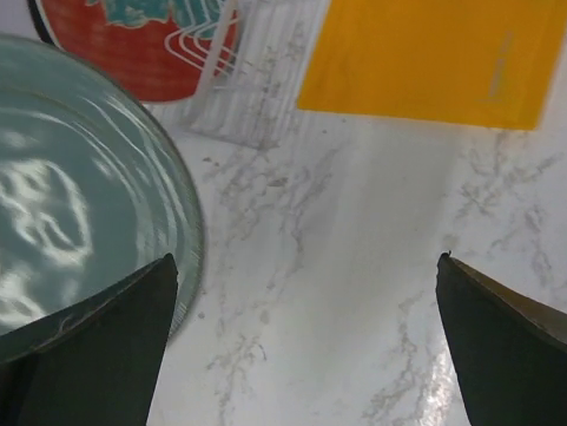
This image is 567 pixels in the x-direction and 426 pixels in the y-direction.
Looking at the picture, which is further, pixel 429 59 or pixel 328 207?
pixel 328 207

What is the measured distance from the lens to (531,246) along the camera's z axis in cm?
30.5

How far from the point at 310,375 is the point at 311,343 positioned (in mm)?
27

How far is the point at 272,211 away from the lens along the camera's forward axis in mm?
472

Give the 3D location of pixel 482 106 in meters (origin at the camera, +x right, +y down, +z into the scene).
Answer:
(0.151, -0.081, 0.339)

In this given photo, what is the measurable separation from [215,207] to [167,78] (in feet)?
0.503

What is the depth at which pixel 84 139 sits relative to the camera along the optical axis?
25.6 cm

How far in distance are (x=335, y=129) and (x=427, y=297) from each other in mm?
184

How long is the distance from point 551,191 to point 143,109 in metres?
0.267

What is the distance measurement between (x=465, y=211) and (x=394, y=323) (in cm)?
10.3

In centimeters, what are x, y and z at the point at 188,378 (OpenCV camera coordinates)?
(-10.1, 17.6, 50.0)

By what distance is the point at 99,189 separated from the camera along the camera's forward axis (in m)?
0.264

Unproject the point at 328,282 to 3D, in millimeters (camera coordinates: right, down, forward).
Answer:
(40, 61, 408)

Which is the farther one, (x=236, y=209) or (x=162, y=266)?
(x=236, y=209)

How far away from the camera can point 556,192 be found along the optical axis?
0.989 feet

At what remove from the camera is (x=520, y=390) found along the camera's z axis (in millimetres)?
88

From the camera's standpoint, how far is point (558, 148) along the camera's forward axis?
0.307 meters

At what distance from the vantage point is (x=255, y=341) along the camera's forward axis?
450 mm

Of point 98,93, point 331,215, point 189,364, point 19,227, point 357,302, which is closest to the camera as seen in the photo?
point 98,93

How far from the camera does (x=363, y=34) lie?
1.452ft

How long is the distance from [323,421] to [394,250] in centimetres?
15.3

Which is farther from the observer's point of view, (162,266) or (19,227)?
(19,227)

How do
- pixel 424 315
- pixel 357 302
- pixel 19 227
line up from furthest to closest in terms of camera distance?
pixel 357 302
pixel 424 315
pixel 19 227
